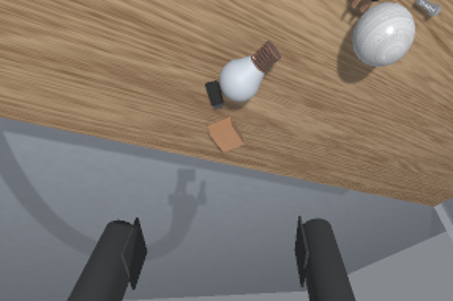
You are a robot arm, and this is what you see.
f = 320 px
**How far is the plug @ x=215, y=93 from the end of the gripper fingers? Round it.**
35 cm

**what depth is the bolt @ x=428, y=7 at
Round it.**
37 cm

**Need depth of the ball @ x=384, y=33 from the camera. Round it.**
34 cm

**Tell me the sideways distance I'd have to cover to line up with the bolt @ x=428, y=7. Round it.**
23 cm right

**what's the forward distance to the bulb @ x=248, y=73 from the fingertips along the approach axis
Round it.**
30 cm

**whats the distance to the block @ x=226, y=134 from the gripper fingers
Round it.**
39 cm

**Determine if the end effector, advanced 59 cm along its pointing direction, would still be short of pixel x=57, y=98.**
no

